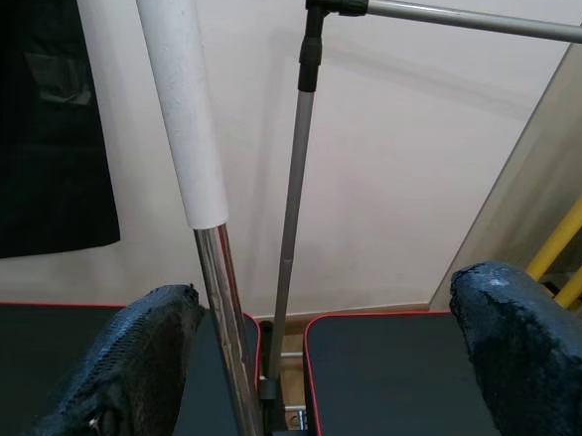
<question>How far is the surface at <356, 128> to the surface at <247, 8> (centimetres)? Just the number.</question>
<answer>24.6</answer>
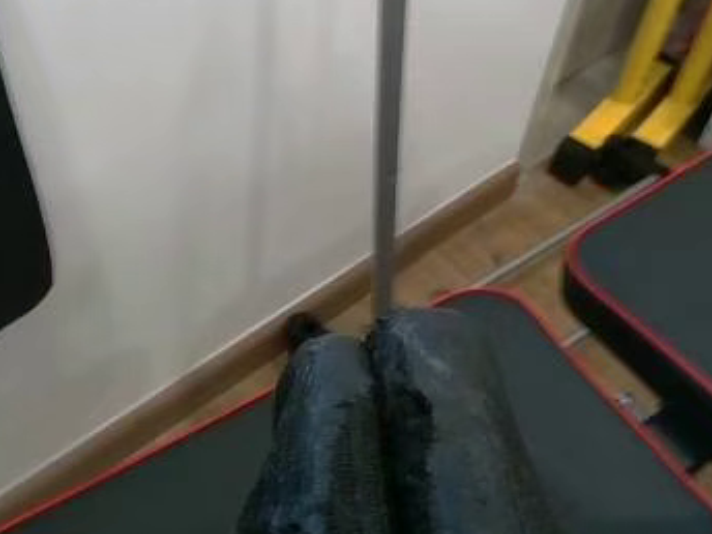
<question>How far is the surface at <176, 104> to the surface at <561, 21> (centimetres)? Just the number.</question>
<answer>53.6</answer>
